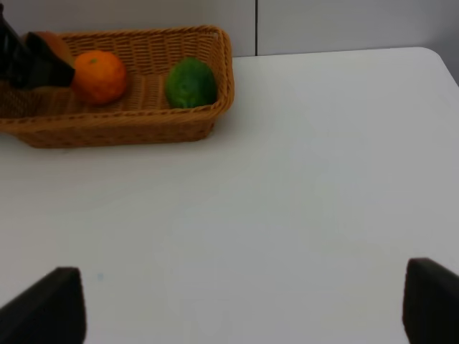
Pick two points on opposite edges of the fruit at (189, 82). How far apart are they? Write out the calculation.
True size ≈ 6.0 cm
Endpoints: (166, 82), (215, 82)
Size in the image = 215 - 166 = 49 px
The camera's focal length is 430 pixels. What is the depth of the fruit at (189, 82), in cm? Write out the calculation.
Distance = focal length · true size / size in the image = 430 · 6.0 / 49 = 52.7 cm
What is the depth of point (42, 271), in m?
0.421
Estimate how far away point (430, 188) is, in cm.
47.1
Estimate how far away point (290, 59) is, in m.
0.660
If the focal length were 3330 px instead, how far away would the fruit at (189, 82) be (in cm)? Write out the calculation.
Distance = focal length · true size / size in the image = 3330 · 6.0 / 49 = 407.8 cm
